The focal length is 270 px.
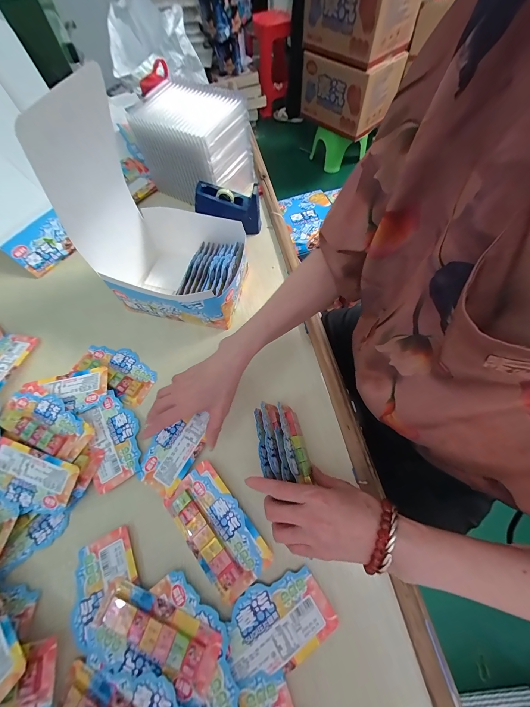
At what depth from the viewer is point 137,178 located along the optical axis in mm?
633

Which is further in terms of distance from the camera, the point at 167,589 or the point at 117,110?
the point at 117,110

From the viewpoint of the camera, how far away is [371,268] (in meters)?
0.287

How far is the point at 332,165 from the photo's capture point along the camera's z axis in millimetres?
1619

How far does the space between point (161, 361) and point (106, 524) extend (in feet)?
0.788

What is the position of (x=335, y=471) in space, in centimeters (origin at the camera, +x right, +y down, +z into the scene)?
(9.9, 16.5, 37.2)

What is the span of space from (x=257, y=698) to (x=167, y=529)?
0.188m

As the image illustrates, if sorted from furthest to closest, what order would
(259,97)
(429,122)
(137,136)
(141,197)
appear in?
(259,97), (141,197), (137,136), (429,122)

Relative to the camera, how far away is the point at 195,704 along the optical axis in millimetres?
262

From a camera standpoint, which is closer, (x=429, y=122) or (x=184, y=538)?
(x=429, y=122)

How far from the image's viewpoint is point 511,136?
14.6cm

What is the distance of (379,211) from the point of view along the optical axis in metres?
0.248

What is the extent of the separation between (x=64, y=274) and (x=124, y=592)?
0.555m

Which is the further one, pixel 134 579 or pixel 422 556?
pixel 134 579

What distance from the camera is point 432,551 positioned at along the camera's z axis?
0.234 meters

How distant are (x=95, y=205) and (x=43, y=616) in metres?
0.536

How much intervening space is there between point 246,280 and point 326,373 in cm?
24.4

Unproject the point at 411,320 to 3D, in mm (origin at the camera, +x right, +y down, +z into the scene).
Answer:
(130, -29, 235)

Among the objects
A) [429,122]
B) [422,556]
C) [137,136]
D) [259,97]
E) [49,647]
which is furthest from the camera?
[259,97]

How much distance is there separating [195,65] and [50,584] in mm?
1564

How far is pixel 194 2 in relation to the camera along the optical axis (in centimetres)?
136.8

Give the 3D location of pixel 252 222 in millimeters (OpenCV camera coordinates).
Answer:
(-26, -277, 562)

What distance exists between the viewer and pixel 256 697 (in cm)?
26.9
